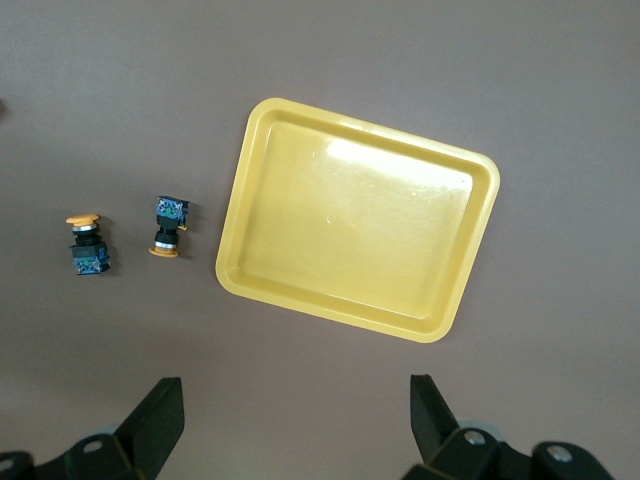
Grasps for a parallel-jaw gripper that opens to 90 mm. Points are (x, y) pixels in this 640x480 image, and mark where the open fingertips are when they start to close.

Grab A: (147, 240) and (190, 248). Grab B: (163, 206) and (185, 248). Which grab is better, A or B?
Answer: A

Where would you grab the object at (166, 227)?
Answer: [[154, 222], [194, 230]]

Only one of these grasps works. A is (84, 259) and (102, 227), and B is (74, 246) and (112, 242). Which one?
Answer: B

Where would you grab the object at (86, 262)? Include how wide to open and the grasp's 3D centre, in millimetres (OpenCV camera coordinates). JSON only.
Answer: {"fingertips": [[70, 242], [117, 246]], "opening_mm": 67, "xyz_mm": [-321, 4, 541]}

